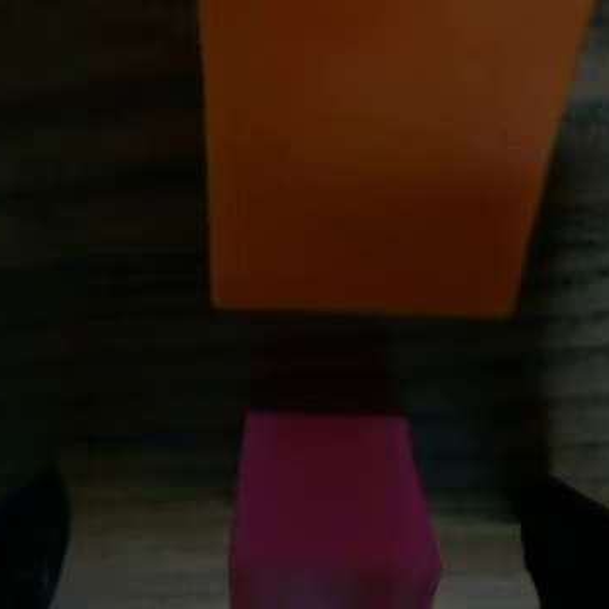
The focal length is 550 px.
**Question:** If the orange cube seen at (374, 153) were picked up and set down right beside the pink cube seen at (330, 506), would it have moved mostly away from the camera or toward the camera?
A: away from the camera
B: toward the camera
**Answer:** A

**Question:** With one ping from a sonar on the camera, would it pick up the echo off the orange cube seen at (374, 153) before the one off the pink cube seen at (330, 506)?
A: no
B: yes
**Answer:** B

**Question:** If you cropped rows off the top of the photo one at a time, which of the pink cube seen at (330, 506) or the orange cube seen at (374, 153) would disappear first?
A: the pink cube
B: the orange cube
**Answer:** B

